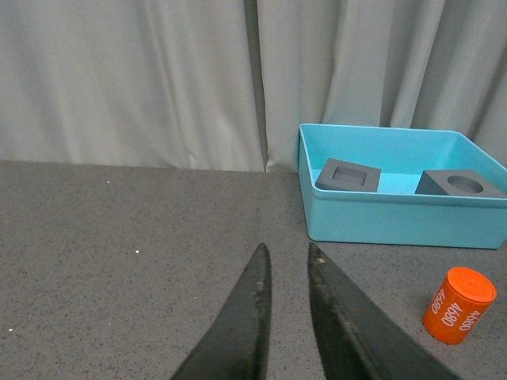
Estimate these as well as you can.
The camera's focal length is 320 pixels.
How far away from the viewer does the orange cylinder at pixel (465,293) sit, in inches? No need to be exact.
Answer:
13
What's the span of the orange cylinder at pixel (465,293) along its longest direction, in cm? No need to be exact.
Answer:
9
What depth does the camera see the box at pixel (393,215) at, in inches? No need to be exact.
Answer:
18
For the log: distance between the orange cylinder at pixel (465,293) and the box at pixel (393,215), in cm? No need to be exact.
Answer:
15
